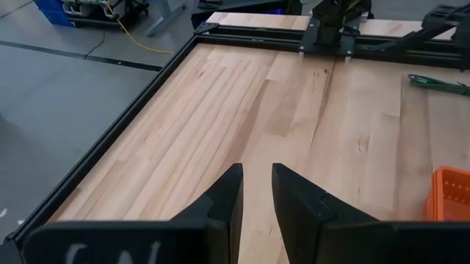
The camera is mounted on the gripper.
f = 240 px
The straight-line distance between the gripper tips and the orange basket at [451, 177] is 32.4 centimeters.
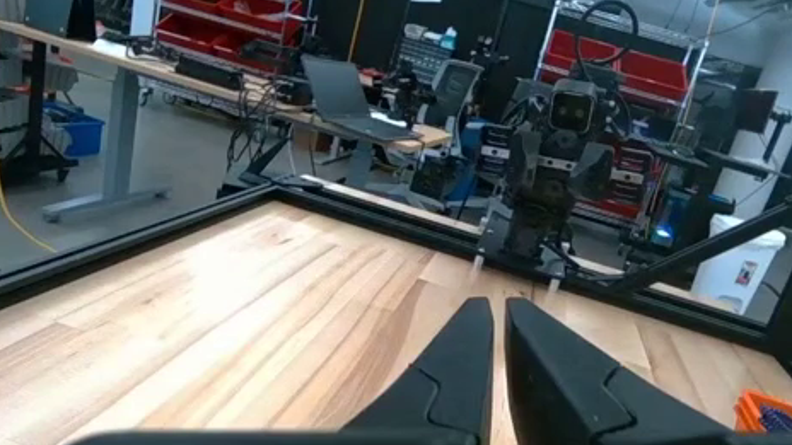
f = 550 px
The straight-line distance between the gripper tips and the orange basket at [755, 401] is 40.1 centimeters.
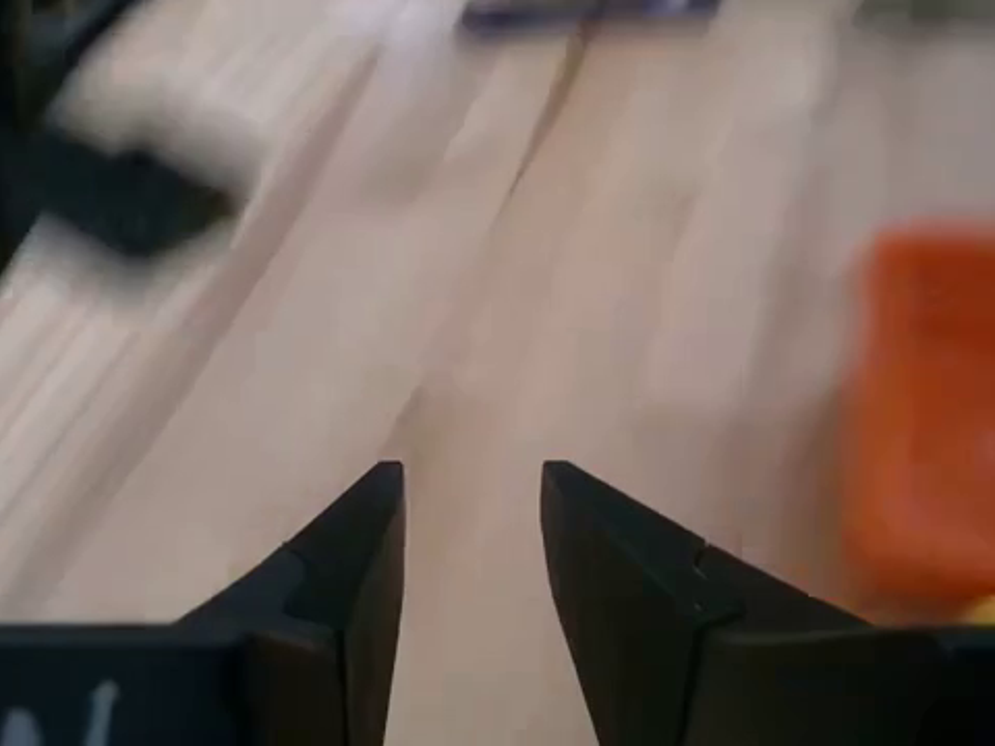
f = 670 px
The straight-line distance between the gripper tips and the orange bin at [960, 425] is 23.3 centimeters.
